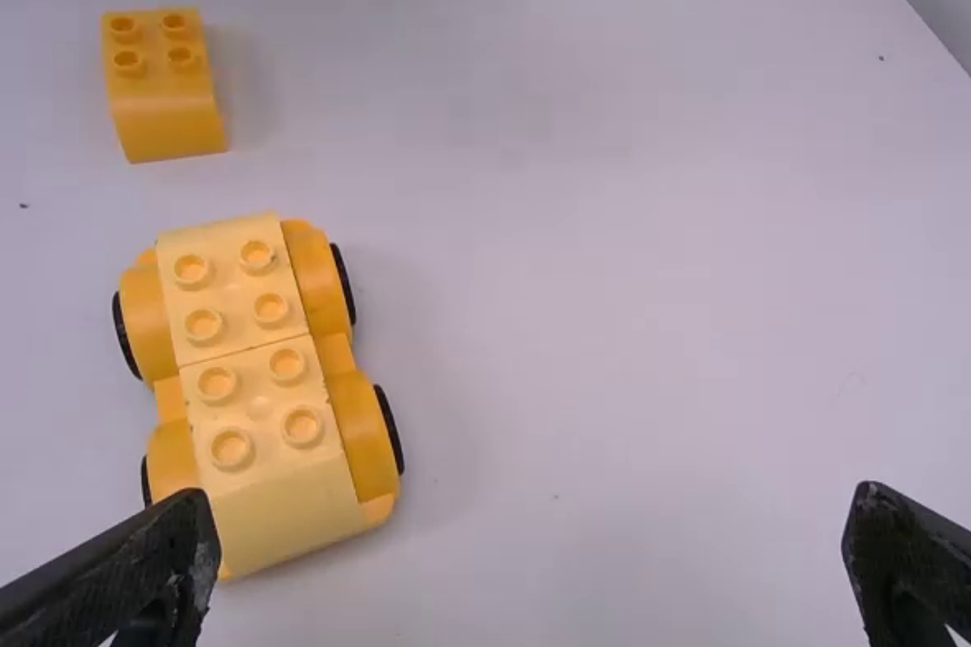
Q: how far in front of the tool tip is the orange chassis at pixel (x=338, y=358), along the approach
Reply in plain English.
A: To be level with the orange chassis at pixel (x=338, y=358), the gripper must still advance 8.1 centimeters.
Q: How much lateral travel brings the tool tip in line with the orange chassis at pixel (x=338, y=358)? Reply in plain English.
A: Lining my fingers up with the orange chassis at pixel (x=338, y=358) takes a sideways move of 5.4 centimeters left.
